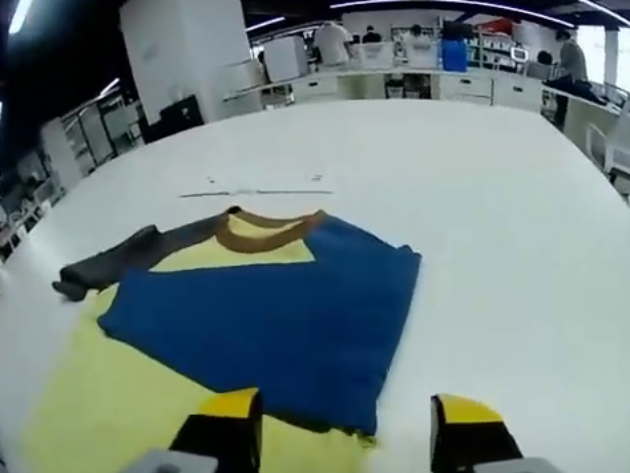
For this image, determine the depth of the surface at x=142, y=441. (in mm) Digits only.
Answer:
130
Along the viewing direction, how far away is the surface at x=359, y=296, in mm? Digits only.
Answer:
200
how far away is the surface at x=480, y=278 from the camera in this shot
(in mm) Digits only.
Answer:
192
